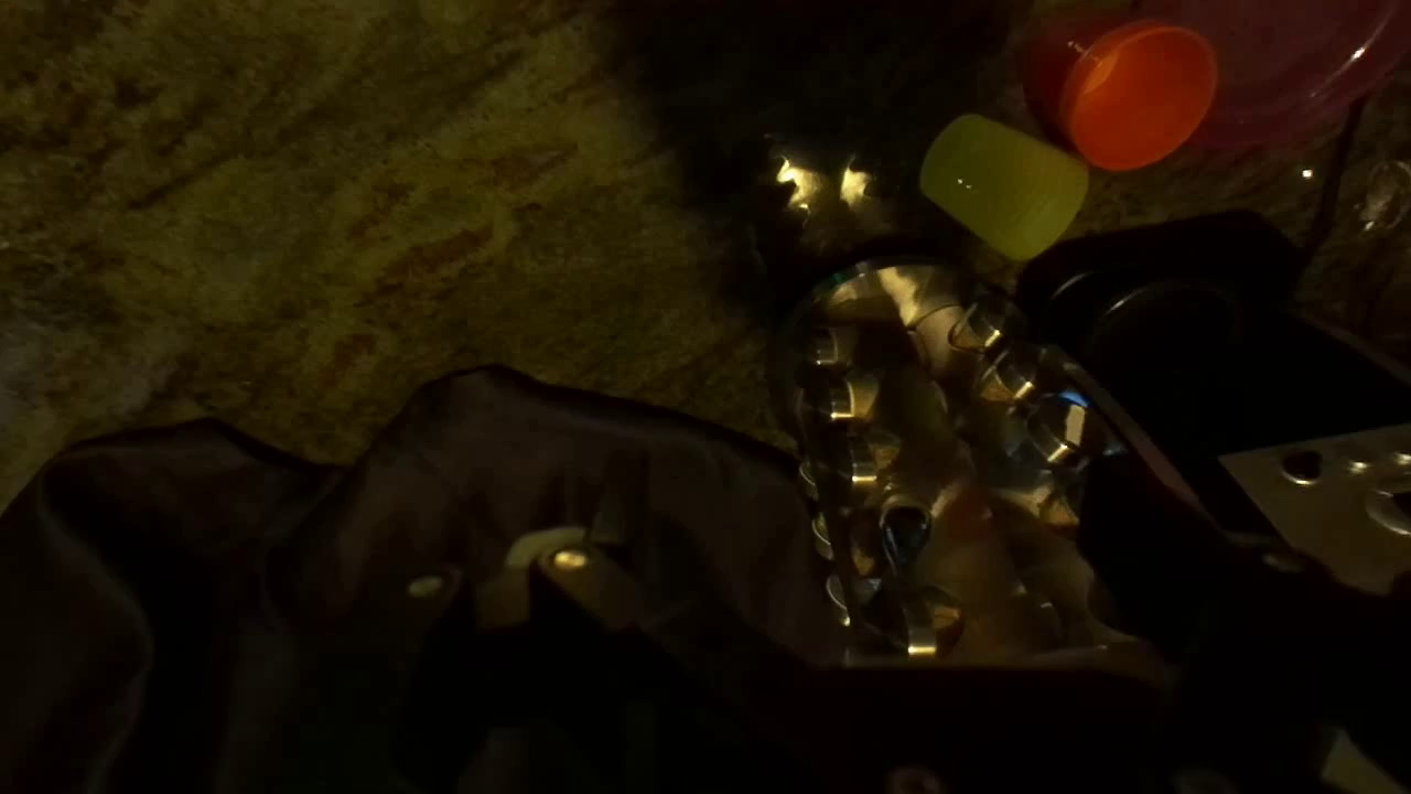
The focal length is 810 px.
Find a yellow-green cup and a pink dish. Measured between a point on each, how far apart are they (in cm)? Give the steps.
Yellow-green cup: pixel (1003, 185), depth ≈ 51.7 cm
Pink dish: pixel (1301, 76), depth ≈ 52.6 cm
Difference across the image ≈ 21.0 cm
Depth difference = 52.6 - 51.7 = 0.9 cm
Straight-line distance = sqrt(difference across the image^2 + depth difference^2) = sqrt(21.0^2 + 0.9^2) = 21.0 cm
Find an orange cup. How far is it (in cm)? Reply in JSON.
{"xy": [1142, 97], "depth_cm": 44.8}
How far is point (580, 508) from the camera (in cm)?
68.9
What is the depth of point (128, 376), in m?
0.605
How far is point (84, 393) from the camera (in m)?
0.611
